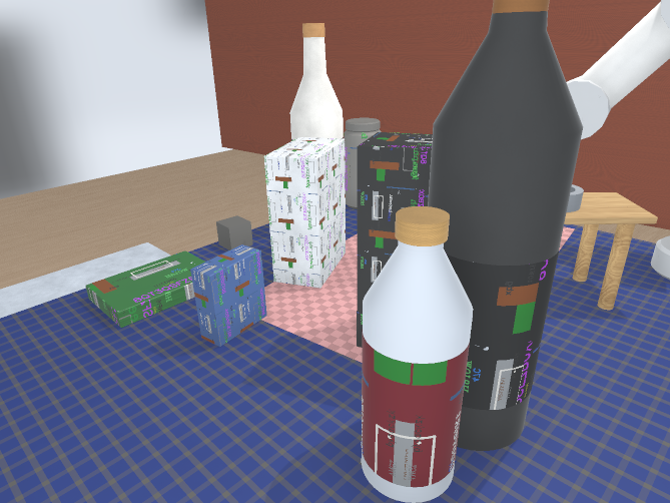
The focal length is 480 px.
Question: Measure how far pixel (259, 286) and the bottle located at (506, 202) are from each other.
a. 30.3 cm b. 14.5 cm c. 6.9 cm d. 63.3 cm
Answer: a. 30.3 cm

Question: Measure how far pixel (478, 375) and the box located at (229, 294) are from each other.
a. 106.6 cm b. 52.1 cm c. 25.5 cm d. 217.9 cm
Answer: c. 25.5 cm

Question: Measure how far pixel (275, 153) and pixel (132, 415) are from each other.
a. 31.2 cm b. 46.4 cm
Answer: a. 31.2 cm

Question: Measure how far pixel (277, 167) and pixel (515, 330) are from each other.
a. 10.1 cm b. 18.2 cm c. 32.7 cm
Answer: c. 32.7 cm

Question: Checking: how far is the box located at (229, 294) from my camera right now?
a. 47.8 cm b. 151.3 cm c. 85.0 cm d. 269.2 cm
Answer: a. 47.8 cm

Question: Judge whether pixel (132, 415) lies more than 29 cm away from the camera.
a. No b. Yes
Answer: b. Yes

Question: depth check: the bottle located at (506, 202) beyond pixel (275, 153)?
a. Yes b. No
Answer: b. No

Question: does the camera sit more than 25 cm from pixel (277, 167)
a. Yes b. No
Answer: a. Yes

